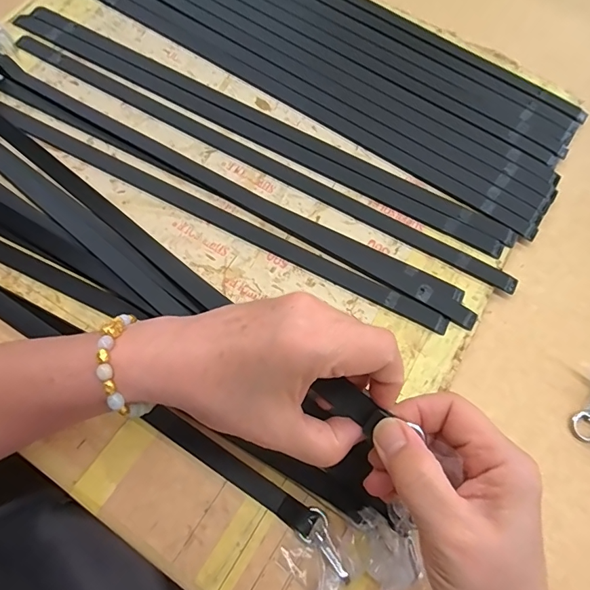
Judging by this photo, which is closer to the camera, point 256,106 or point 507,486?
point 507,486

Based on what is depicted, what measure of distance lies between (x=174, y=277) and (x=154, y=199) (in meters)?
0.08

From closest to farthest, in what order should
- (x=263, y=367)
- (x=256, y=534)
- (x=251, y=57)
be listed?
(x=263, y=367), (x=256, y=534), (x=251, y=57)

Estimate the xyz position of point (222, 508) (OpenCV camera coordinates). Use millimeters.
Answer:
(-50, 148, 292)

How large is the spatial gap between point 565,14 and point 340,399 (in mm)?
498

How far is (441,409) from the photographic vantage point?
0.23 m

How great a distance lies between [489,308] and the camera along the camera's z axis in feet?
1.16

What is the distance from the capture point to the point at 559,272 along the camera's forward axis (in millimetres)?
367

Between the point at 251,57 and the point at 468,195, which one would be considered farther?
the point at 251,57

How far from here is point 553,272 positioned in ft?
1.20

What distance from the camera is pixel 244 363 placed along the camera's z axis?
0.20m

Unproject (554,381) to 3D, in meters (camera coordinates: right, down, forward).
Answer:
(0.207, 0.069, 0.337)

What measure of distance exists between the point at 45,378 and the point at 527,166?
418 millimetres

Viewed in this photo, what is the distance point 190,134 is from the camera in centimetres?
39.1

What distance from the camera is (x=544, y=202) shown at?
37.9 centimetres

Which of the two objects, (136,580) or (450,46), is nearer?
(136,580)

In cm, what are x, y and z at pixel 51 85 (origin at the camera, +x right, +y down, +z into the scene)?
(-23.0, -19.8, 39.9)

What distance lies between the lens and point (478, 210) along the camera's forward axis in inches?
14.60

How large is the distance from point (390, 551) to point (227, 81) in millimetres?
419

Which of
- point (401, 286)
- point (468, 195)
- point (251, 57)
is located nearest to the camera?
point (401, 286)

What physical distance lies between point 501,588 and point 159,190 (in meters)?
0.36

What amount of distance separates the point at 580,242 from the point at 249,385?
0.34 metres

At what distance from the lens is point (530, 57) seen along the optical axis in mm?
435
